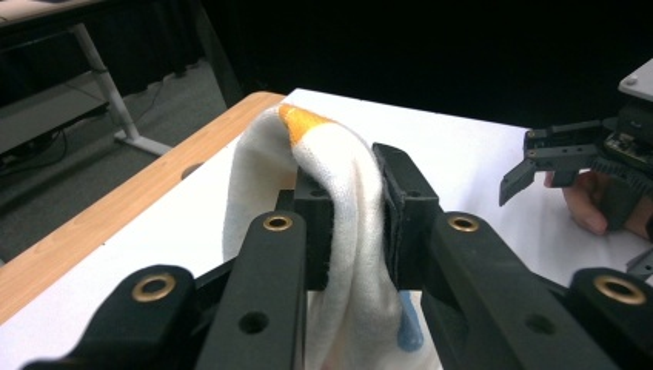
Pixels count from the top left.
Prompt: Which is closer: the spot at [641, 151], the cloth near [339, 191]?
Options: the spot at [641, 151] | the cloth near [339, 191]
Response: the cloth near [339, 191]

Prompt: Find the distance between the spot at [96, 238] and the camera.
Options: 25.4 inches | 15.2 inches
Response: 15.2 inches

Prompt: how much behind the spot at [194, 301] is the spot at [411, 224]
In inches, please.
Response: 0.8 inches

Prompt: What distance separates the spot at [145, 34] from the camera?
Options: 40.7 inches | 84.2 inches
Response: 84.2 inches

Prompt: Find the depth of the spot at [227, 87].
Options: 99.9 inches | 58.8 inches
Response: 58.8 inches

